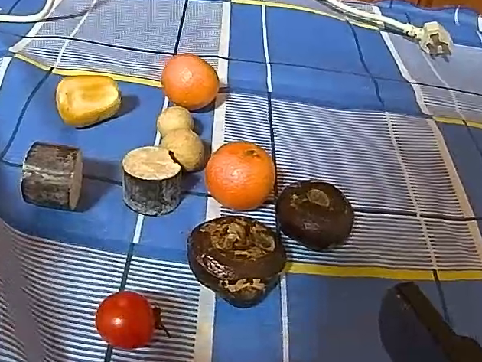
[INFO] less depth (the orange seen at <239, 173> vs the small tan fruit seen at <86, 100>): The orange.
[INFO] breadth of the small tan fruit seen at <86, 100>: 43 mm.
[INFO] distance from the orange seen at <239, 173> to the small tan fruit seen at <86, 100>: 115 mm.
